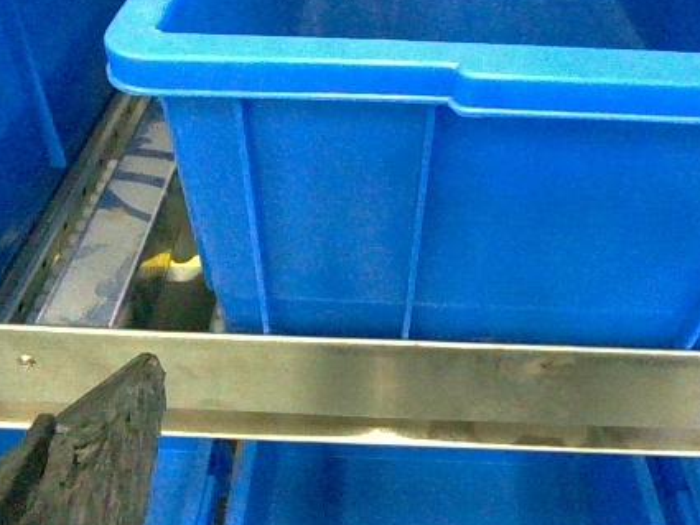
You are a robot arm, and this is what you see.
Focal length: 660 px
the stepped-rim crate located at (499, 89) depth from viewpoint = 19.3 centimeters
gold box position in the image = not in view
